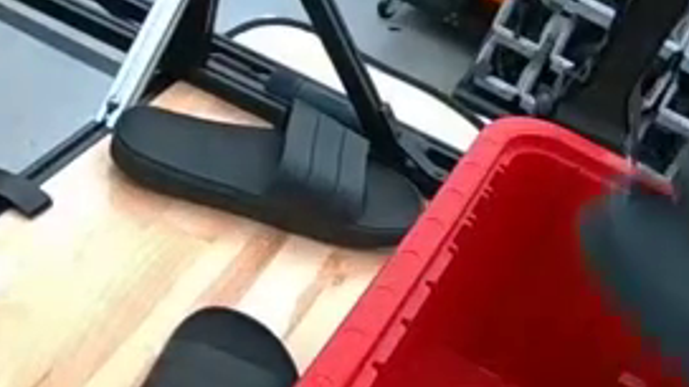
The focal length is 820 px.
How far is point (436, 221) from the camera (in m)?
0.422
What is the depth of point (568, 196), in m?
0.533
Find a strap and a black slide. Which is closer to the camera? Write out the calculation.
Strap: pixel (328, 150), depth ≈ 67.9 cm
Black slide: pixel (221, 378), depth ≈ 49.2 cm
Depths: 49.2 < 67.9
Answer: black slide
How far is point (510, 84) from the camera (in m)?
2.407
